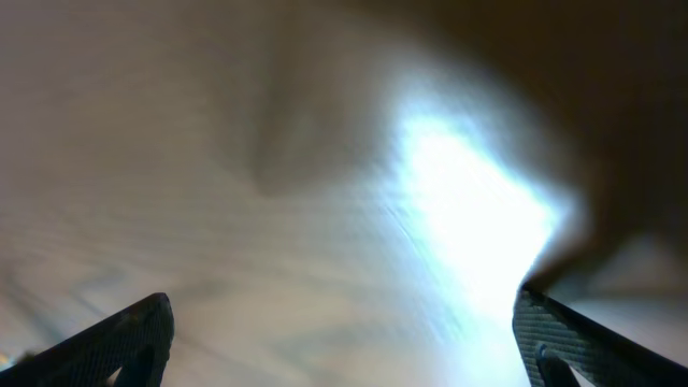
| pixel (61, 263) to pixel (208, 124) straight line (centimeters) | 20.3 |
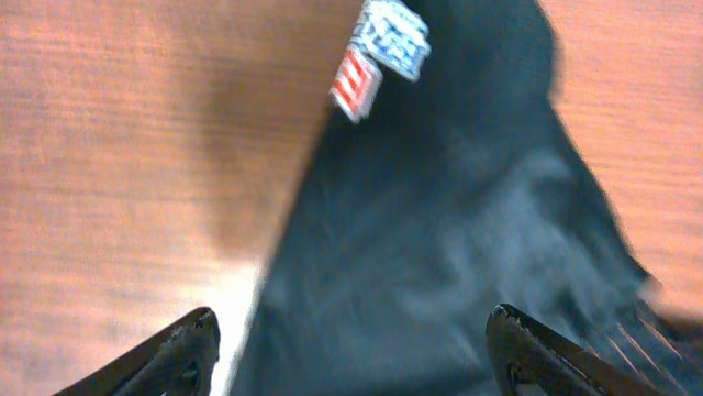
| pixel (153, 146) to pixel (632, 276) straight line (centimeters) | 24.4 |
